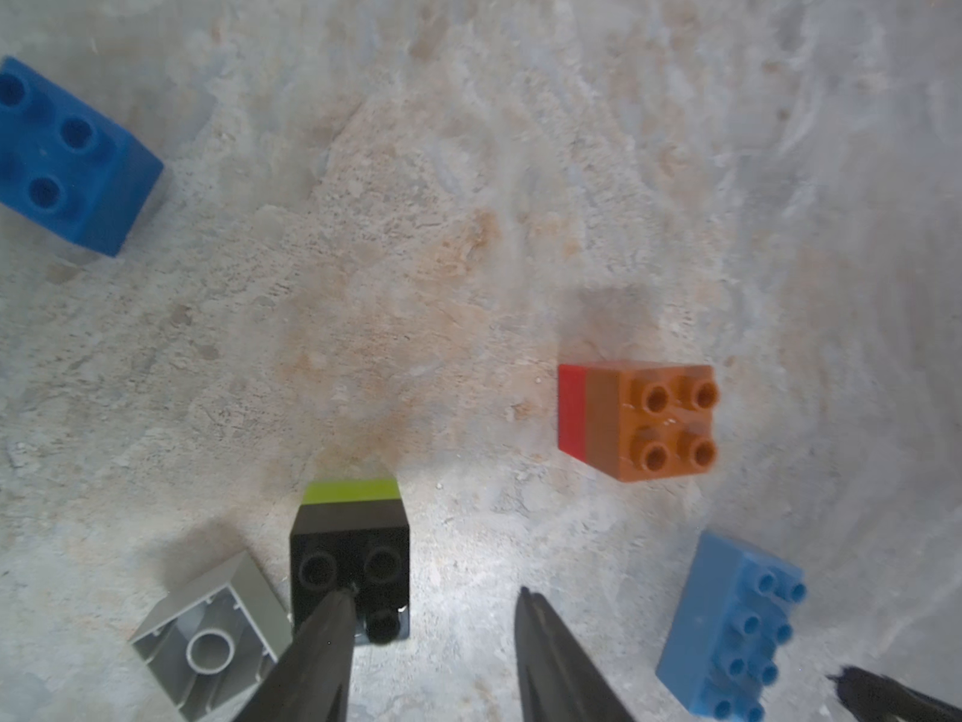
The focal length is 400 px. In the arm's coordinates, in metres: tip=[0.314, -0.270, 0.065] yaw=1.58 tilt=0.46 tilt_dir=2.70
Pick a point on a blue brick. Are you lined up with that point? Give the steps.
Blue brick: pixel (44, 155)
Spot straight below the gripper: (407, 523)
Gap right in the image ≈ -0.091 m
Gap up in the image ≈ 0.102 m
Image right, in the arm's axes = (cos(yaw), sin(yaw)) = (cos(1.58), sin(1.58)) = (-0.009, 1.000)
Image up, in the arm's axes = (-sin(yaw), cos(yaw)) = (-1.000, -0.009)
Move = gap right × image right + gap up × image up = -0.091 × (-0.009, 1.000) + 0.102 × (-1.000, -0.009) = (-0.101, -0.092) m
Target = tip + move = (0.314, -0.270) + (-0.101, -0.092) = (0.213, -0.362) m
Distance to move = √((-0.101)² + (-0.092)²) = 0.137 m
Lined up (within 0.02 m)? 0.137 ≥ 0.02, so no
